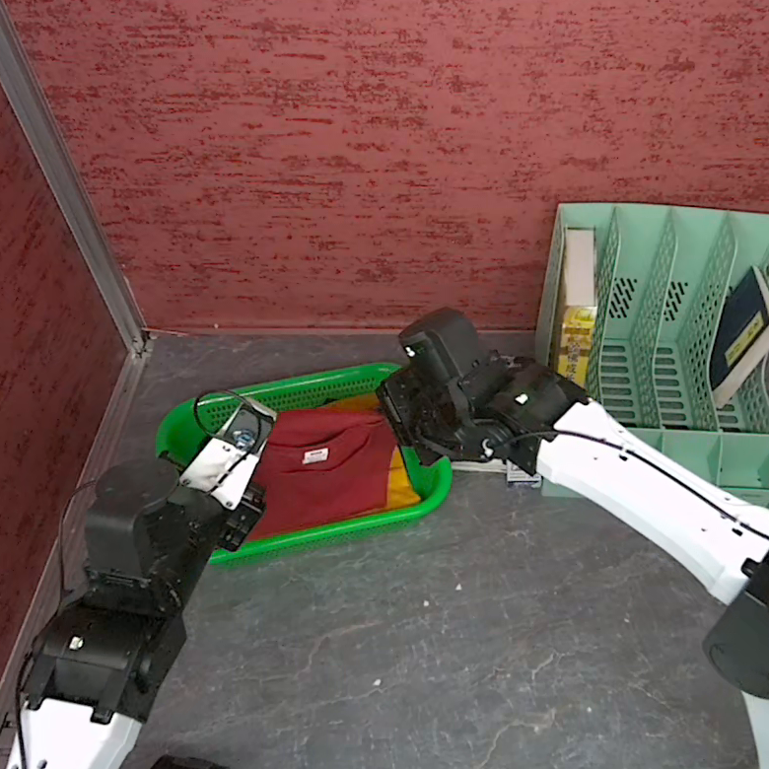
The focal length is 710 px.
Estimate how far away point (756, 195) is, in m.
1.059
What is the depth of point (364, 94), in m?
0.933
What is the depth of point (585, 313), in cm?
89.2
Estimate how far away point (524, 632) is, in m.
0.905
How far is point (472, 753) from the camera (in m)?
0.814
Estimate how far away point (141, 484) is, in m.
0.507
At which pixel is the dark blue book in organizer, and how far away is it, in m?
(748, 323), 1.047 m
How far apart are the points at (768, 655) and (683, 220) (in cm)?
71.7
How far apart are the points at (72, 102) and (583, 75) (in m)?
0.674
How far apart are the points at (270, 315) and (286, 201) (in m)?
0.244
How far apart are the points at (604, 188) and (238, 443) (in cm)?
71.2
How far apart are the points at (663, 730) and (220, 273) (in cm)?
92.9
